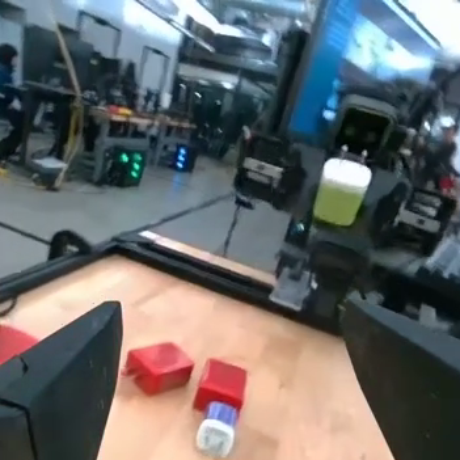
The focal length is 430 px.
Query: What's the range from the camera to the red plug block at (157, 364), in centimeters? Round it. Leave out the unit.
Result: 42
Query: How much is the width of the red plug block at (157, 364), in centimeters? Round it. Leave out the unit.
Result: 7
